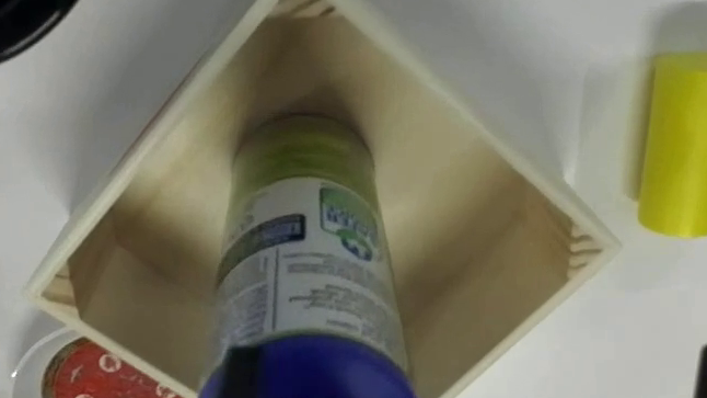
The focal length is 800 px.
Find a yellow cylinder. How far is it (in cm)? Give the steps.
Position in the image: (699, 78)
Edges: (683, 237), (702, 52)
Apparent span = sqrt((702 - 683)^2 + (237 - 52)^2) = 186 px
True span ≈ 6.5 cm
Distance from the camera = focal length * true span / apparent span = 800 * 6.5 / 186 = 28.0 cm
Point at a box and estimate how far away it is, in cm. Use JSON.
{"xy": [499, 242], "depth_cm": 30.1}
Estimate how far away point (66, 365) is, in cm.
33.0
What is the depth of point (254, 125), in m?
0.290
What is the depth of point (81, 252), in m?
0.269
